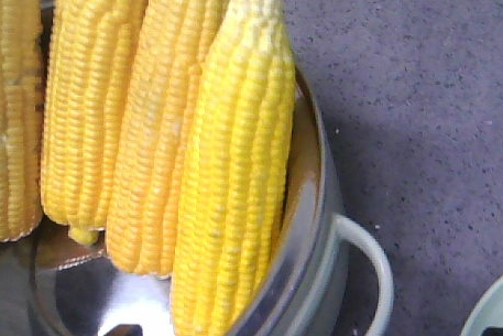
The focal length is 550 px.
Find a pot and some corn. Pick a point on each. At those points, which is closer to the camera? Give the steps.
Pot: at (43, 295), depth ~ 32.2 cm
Corn: at (231, 196), depth ~ 22.9 cm
Compare the depths: 22.9 < 32.2
Closer: corn
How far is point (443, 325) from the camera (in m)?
0.332
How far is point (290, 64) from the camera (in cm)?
22.6
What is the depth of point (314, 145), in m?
0.242
